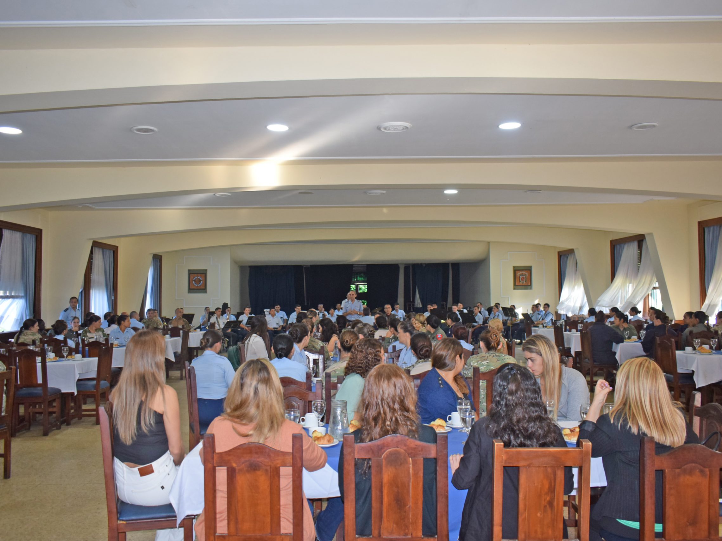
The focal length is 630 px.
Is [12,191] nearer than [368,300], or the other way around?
[12,191]

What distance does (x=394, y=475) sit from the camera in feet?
7.73

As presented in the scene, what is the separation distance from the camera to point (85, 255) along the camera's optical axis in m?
11.3

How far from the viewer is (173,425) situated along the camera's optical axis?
3163 millimetres

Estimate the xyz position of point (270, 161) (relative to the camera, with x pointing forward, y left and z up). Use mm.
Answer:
(7302, 1060, 1274)

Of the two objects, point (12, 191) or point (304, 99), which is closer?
point (304, 99)

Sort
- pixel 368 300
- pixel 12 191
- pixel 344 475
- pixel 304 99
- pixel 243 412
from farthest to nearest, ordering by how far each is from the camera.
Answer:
1. pixel 368 300
2. pixel 12 191
3. pixel 304 99
4. pixel 243 412
5. pixel 344 475

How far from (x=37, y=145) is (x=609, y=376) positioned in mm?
8433

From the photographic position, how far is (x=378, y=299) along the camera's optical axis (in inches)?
880

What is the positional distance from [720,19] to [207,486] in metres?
3.60

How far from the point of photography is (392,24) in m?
3.56

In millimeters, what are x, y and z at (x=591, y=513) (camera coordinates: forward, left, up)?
(2835, -1034, -1092)

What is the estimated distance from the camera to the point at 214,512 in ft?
7.93

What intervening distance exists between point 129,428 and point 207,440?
948 millimetres

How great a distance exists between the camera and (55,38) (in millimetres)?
3768

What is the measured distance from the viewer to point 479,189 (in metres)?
9.33

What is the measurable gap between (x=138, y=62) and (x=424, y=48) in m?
1.82

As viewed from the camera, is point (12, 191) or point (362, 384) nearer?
point (362, 384)

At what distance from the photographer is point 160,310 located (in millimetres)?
17278

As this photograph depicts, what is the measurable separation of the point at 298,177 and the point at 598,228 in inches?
255

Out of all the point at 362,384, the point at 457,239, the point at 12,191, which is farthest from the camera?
the point at 457,239

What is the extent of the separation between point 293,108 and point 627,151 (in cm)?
383

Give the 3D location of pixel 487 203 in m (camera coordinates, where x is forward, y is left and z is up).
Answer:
(10.79, -2.17, 1.14)
